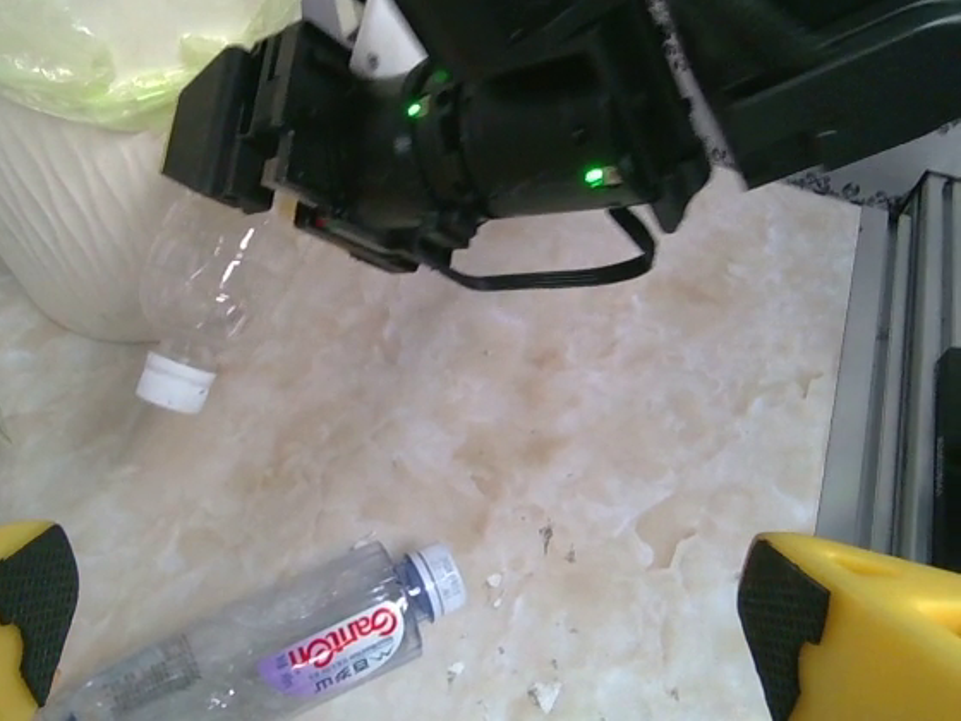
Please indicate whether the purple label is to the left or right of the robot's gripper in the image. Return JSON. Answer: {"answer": "left"}
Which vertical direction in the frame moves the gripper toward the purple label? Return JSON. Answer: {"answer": "down"}
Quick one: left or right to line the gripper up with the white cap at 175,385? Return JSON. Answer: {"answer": "left"}
